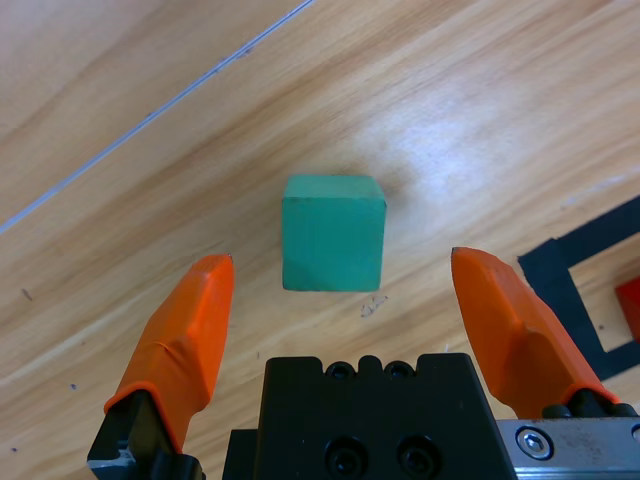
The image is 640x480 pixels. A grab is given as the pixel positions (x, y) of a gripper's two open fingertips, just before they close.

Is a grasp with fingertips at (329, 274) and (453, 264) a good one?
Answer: No

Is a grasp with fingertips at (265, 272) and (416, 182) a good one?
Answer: Yes

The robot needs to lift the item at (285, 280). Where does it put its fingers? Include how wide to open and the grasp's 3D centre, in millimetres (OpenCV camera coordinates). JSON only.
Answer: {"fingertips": [[265, 221], [398, 222]], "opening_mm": 62, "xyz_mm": [6, -10, 184]}

